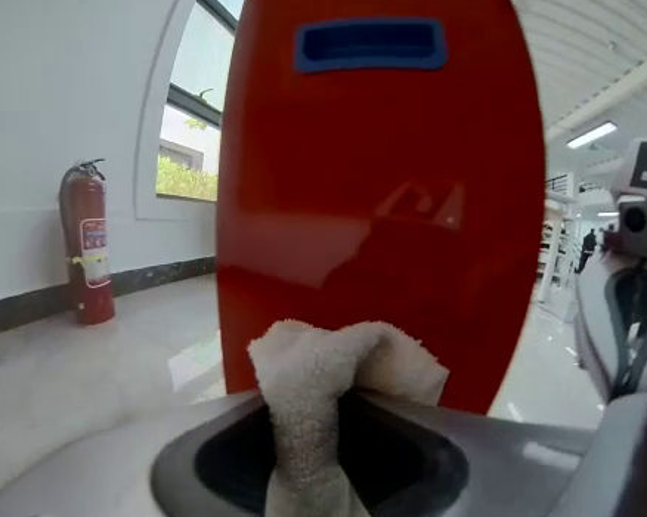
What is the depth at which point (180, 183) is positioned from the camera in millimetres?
1250

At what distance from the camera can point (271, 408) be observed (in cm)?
7.2

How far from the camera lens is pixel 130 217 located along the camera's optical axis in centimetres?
68.3

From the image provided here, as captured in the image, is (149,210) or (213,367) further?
(149,210)

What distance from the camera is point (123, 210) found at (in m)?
0.651

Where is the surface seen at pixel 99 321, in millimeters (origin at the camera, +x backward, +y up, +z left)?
(-448, -170, 644)

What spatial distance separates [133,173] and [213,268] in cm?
65.5

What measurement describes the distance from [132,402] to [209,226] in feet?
3.277

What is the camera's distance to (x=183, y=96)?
1.069 meters

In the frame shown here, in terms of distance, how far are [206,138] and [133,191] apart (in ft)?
3.020

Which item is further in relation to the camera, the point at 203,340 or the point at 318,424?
the point at 203,340

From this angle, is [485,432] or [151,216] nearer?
[485,432]

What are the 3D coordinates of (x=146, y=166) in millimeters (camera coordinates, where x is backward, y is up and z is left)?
(-715, 389, 697)

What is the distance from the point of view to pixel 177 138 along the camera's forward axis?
1.166 metres

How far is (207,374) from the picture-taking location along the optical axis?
15.04 inches

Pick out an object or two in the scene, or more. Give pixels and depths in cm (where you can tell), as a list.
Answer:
- box [375, 195]
- cloth [330, 401]: 7.8 cm

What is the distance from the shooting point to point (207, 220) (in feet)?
3.593

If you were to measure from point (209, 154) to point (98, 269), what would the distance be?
4.187 ft
